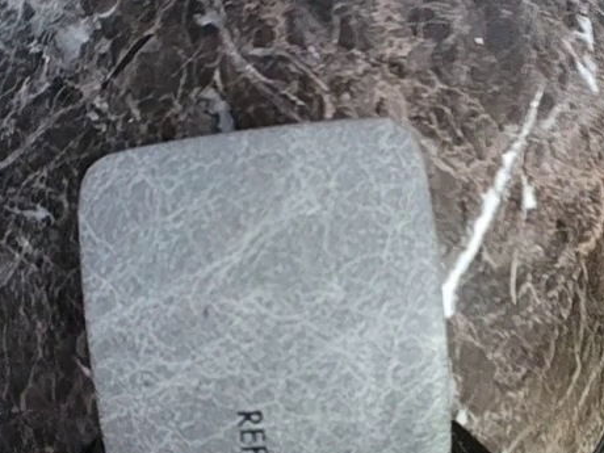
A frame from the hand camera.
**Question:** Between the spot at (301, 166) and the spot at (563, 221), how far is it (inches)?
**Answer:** 5.0 inches

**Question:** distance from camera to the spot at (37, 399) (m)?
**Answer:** 0.097 meters

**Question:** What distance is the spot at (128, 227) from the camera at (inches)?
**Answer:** 2.9 inches

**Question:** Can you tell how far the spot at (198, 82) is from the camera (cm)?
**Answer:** 11.9 centimeters

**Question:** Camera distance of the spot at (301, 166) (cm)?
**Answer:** 7.6 centimeters

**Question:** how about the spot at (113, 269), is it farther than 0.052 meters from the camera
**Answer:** yes

